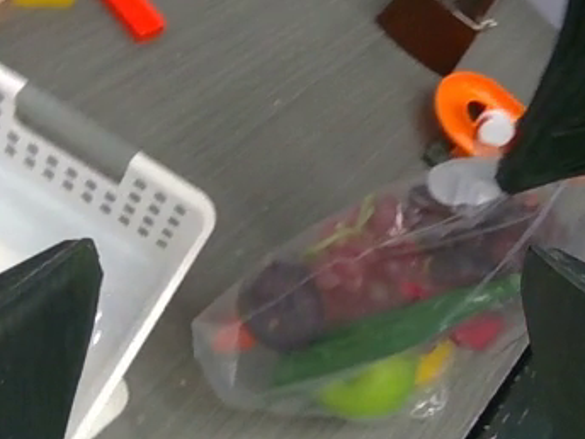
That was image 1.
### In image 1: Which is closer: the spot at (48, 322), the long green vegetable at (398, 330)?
It looks like the spot at (48, 322) is nearer.

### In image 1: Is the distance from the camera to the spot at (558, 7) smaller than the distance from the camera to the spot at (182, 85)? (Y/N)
N

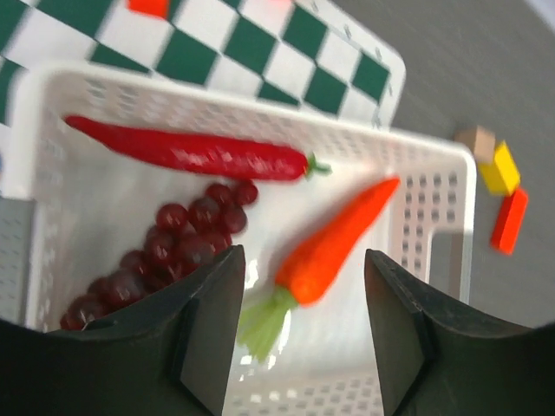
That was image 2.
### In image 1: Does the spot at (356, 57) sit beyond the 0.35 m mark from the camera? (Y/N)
Y

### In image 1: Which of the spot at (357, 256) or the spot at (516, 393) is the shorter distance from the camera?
That's the spot at (357, 256).

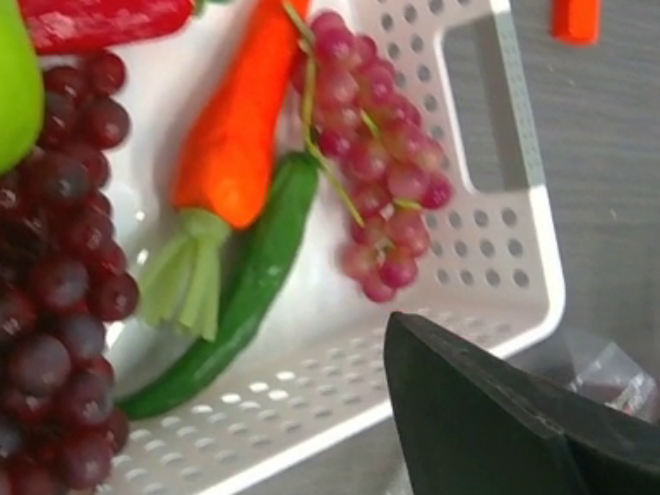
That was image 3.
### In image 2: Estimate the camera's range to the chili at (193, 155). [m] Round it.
0.26 m from the camera.

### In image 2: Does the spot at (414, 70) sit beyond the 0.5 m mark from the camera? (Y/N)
N

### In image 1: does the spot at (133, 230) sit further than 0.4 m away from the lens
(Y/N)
Y

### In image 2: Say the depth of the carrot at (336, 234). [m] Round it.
Around 0.30 m.

